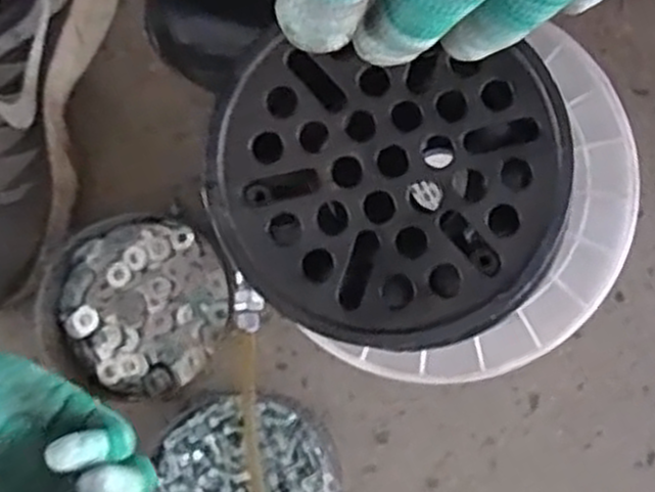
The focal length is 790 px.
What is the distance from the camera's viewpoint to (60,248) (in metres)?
0.63

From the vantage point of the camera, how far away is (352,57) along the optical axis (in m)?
0.30

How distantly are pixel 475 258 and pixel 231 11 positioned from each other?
15.6cm

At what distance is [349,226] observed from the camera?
303 millimetres

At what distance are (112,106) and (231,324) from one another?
8.27 inches

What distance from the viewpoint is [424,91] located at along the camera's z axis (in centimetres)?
29.9

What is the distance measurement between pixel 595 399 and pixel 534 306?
0.23m

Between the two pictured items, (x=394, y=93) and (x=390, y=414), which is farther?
(x=390, y=414)

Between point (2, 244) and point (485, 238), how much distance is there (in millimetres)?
437

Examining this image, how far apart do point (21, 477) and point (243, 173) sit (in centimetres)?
21.1

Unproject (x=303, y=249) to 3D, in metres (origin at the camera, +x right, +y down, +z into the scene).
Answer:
(-0.006, 0.001, 0.303)

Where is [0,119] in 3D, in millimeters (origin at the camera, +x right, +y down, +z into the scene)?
(-210, -86, 575)

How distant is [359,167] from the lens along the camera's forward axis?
0.992 feet

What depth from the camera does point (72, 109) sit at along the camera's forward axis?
0.66 m

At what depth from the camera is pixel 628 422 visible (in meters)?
0.56

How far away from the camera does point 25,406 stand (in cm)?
43.5

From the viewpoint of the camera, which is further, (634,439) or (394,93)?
(634,439)

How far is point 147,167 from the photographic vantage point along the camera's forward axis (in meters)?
0.67

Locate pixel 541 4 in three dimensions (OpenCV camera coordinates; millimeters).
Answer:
(53, -60, 187)

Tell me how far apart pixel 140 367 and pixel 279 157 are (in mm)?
357
